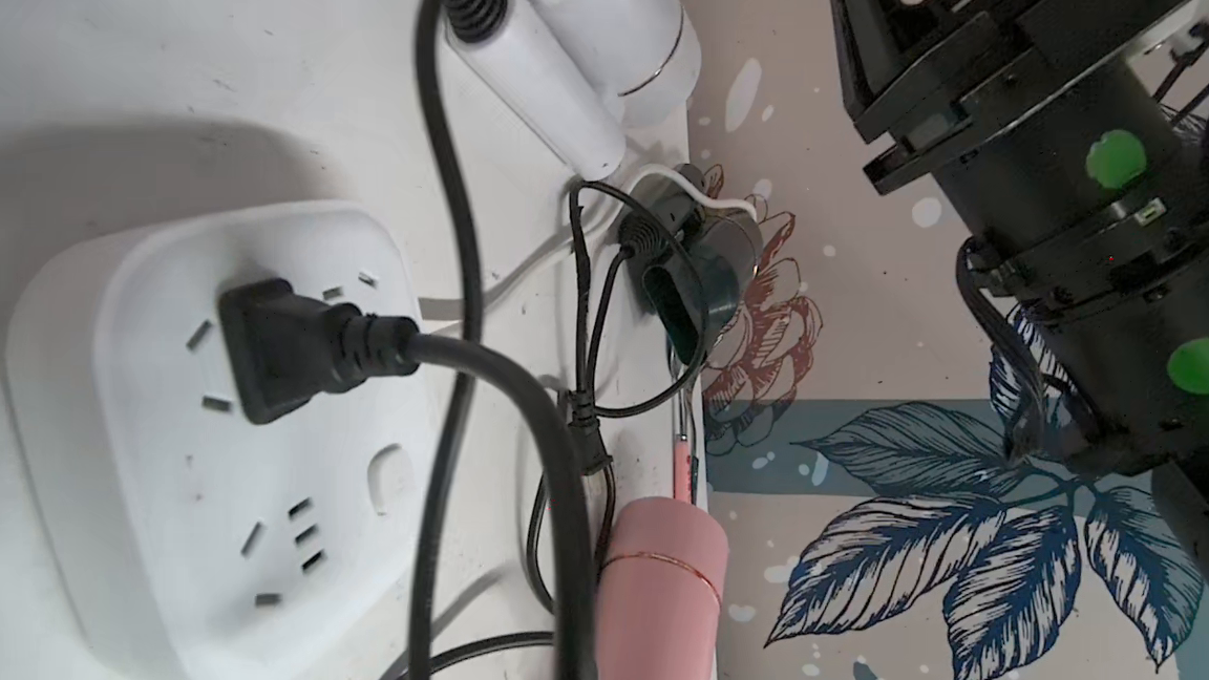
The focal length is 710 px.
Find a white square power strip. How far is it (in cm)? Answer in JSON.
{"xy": [234, 533], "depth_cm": 14.5}
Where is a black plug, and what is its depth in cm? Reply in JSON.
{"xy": [303, 345], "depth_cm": 14.2}
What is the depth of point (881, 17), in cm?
21.0
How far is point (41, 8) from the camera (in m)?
0.142
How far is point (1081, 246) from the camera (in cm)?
20.1
